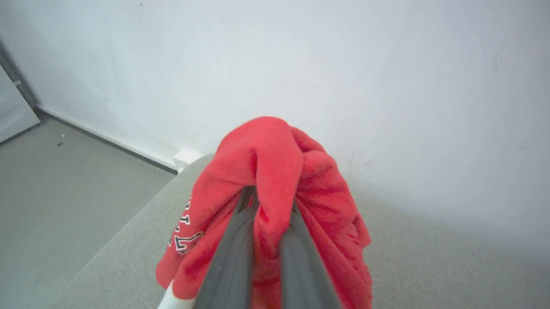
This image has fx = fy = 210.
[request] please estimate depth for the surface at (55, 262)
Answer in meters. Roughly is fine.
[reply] About 0.65 m
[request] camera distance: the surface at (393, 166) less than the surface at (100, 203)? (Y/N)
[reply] Y
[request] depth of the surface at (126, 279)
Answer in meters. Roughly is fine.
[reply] About 0.26 m
